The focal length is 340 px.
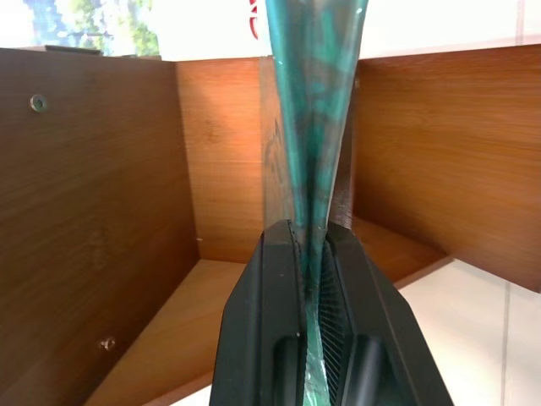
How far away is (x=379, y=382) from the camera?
6.1 centimetres

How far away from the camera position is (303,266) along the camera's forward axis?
7.9 cm

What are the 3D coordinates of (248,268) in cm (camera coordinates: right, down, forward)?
(-0.5, 1.4, 7.3)

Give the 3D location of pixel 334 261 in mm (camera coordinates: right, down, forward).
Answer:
(14, 12, 72)

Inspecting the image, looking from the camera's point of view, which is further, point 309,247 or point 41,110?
point 41,110

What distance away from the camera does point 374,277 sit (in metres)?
0.070

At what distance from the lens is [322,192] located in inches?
2.87

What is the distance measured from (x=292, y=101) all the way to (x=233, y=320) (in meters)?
0.045

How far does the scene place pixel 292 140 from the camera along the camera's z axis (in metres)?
0.069

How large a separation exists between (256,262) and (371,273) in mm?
25

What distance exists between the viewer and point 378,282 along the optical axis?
0.228 ft

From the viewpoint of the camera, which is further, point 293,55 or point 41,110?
point 41,110

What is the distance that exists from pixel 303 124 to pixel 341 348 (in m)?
0.044

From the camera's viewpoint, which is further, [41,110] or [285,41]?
[41,110]

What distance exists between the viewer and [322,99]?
67 mm

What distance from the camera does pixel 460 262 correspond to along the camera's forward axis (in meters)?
0.317

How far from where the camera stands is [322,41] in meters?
0.065

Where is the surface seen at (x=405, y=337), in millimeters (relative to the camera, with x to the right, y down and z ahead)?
(25, 25, 62)
